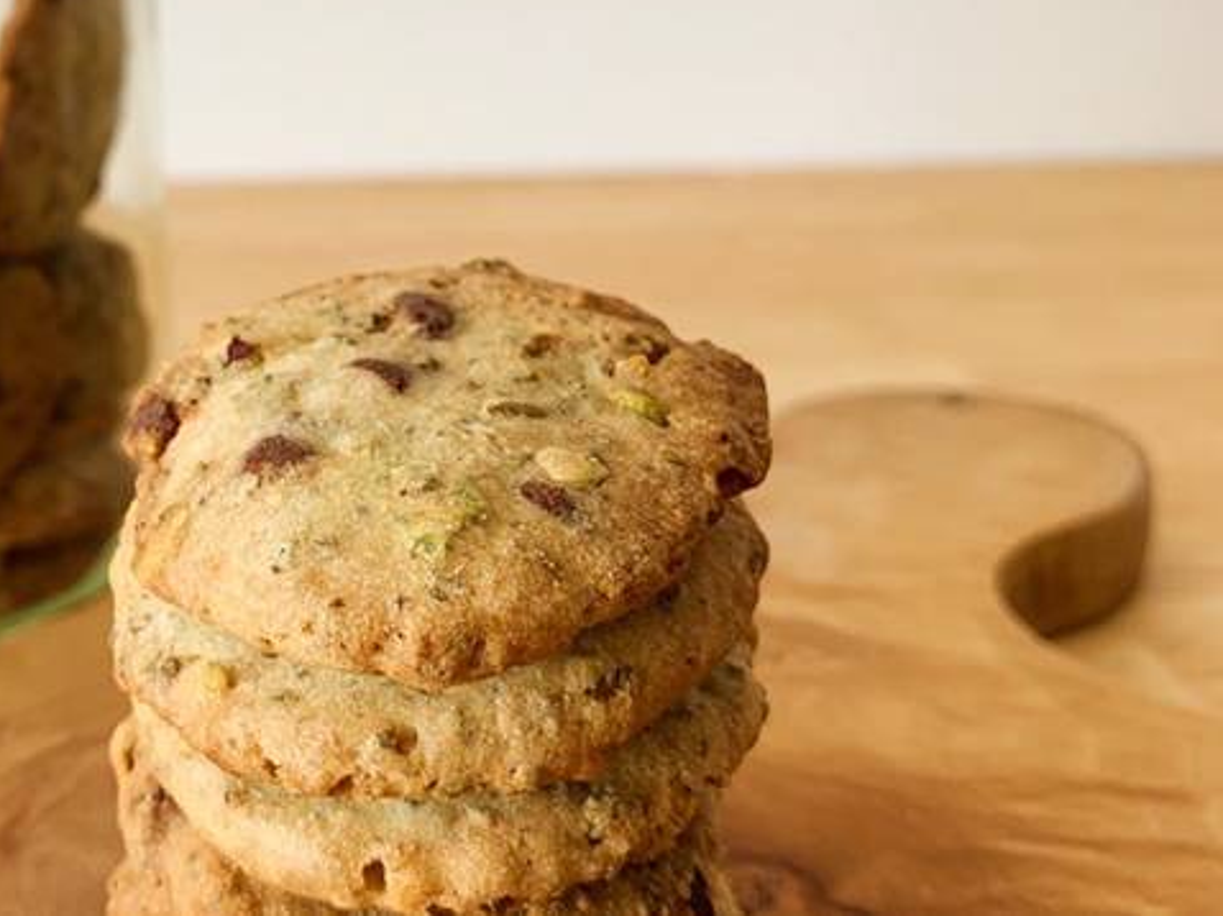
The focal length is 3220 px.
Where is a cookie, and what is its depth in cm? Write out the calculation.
Position in the image: (451, 720)
Endpoints: (144, 704), (748, 638)
Apparent span = sqrt((748 - 144)^2 + (704 - 638)^2) = 608 px
Physical span: about 6.7 cm
Depth = focal length * physical span / apparent span = 3220 * 6.7 / 608 = 35.5 cm
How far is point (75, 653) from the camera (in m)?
0.47
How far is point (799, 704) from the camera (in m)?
0.46
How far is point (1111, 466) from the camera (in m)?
0.53
